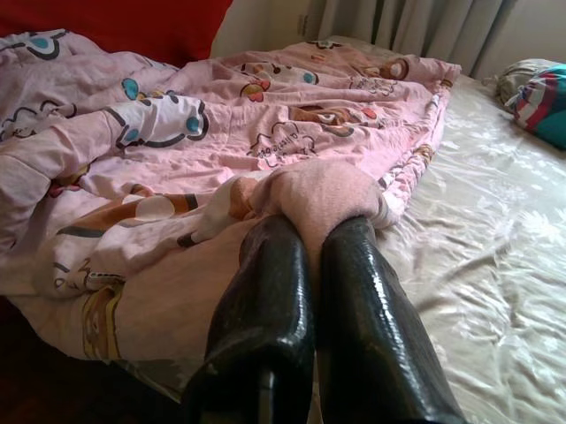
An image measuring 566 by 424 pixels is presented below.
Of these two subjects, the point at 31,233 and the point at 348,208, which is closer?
the point at 348,208

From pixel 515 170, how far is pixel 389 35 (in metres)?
0.935

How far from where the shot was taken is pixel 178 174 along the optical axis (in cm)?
54.4

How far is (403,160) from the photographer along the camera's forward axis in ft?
2.517

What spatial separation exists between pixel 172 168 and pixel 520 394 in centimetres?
55.6

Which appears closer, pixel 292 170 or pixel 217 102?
pixel 292 170

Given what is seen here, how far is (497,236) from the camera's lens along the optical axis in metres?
0.638

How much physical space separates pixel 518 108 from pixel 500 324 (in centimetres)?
87.5

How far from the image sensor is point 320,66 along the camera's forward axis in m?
1.083

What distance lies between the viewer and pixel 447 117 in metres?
1.046

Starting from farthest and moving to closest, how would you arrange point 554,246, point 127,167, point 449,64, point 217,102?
point 449,64
point 217,102
point 554,246
point 127,167

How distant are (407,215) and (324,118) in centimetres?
29.9

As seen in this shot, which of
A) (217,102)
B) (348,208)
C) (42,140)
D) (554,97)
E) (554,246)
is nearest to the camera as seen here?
(348,208)

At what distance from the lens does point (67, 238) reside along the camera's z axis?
0.340 m

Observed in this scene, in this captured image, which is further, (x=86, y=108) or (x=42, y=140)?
(x=86, y=108)

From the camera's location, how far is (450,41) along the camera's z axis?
1412mm

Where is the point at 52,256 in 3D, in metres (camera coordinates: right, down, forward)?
(-0.215, 0.046, 0.332)

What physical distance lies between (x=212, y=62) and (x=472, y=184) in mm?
734

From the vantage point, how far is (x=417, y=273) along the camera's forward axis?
0.528 m

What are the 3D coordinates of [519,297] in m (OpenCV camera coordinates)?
(0.364, 0.136, 0.529)

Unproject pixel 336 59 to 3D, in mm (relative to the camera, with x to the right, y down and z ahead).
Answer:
(191, -501, 1182)

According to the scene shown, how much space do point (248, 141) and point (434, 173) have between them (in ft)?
1.376

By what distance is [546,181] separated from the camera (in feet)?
2.753
